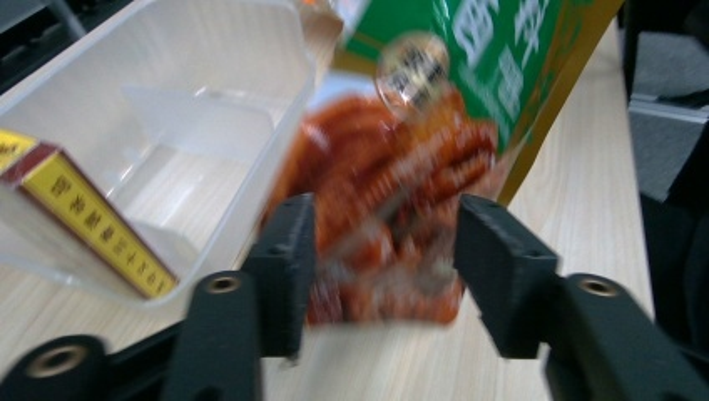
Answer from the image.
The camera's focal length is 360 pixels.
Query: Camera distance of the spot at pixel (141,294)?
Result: Approx. 7.6 inches.
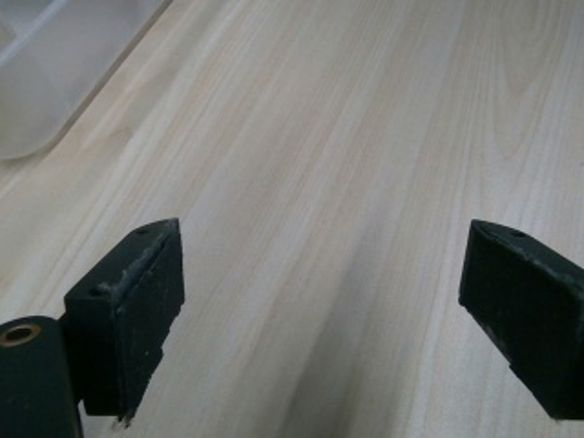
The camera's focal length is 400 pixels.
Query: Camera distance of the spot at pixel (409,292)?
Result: Approx. 6.0 inches.
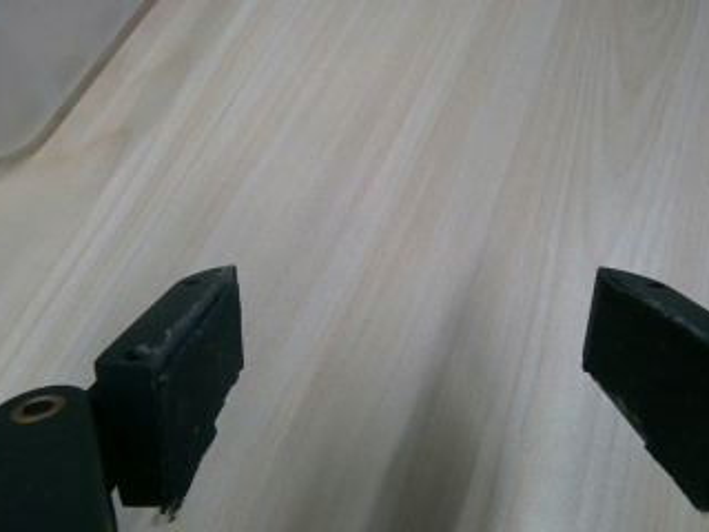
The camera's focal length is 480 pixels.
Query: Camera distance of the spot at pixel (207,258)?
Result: Approx. 6.0 inches.
